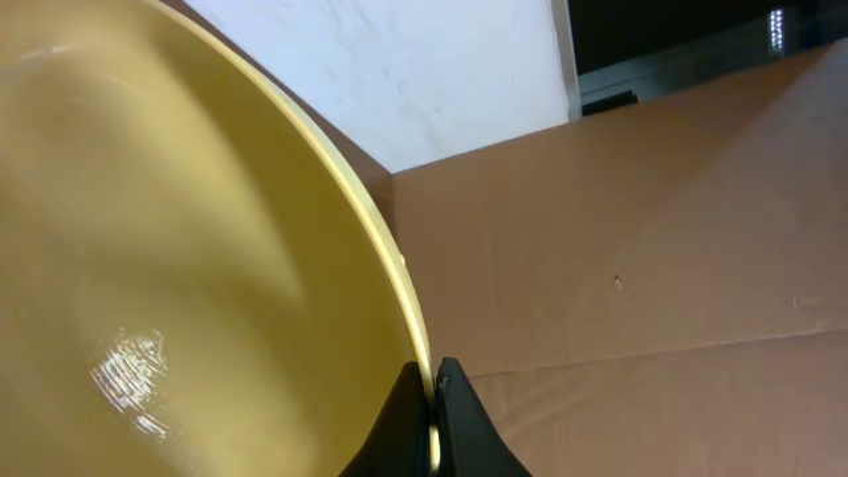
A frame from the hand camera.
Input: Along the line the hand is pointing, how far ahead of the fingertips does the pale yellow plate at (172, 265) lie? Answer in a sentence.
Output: The gripper's remaining advance to be level with the pale yellow plate at (172, 265) is 1.9 in.
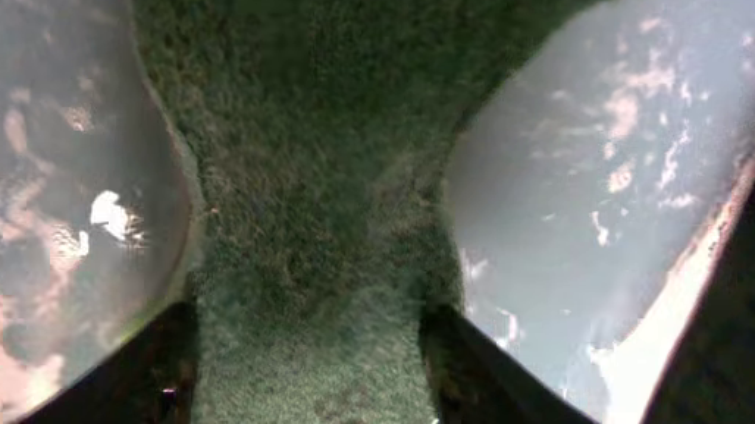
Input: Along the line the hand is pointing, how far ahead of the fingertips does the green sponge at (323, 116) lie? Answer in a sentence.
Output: The gripper's remaining advance to be level with the green sponge at (323, 116) is 0.5 in.
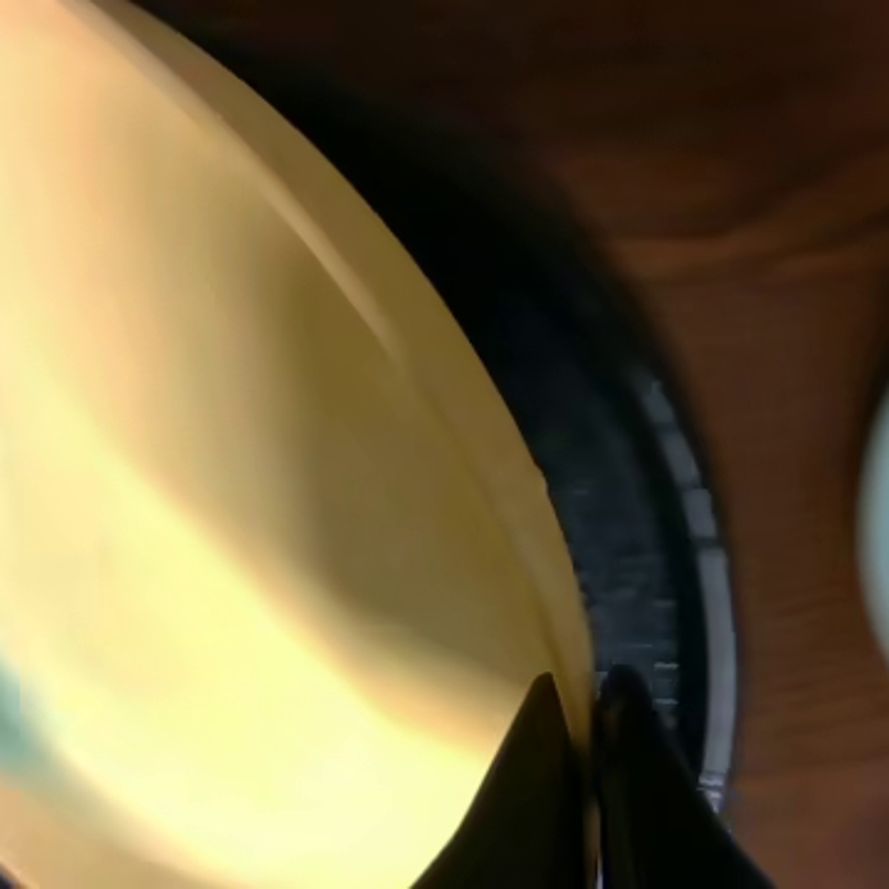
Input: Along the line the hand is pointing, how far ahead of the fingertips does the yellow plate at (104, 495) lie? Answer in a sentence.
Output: The gripper's remaining advance to be level with the yellow plate at (104, 495) is 1.8 in.
